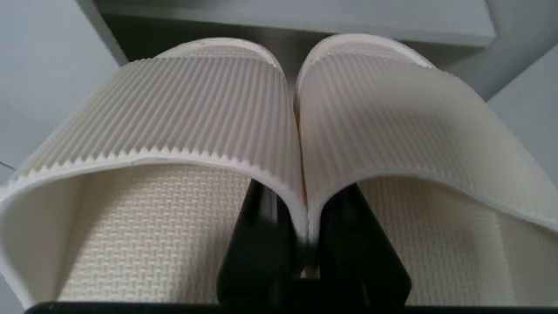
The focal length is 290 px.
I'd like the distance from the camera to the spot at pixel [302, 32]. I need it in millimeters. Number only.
202

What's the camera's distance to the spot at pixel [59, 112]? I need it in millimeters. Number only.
219

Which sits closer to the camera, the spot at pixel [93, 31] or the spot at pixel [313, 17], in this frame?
spot at pixel [93, 31]

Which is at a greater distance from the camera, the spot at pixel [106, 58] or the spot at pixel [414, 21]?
spot at pixel [414, 21]

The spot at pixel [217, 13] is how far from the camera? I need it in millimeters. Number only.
213

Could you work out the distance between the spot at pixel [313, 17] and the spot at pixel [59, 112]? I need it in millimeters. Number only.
207

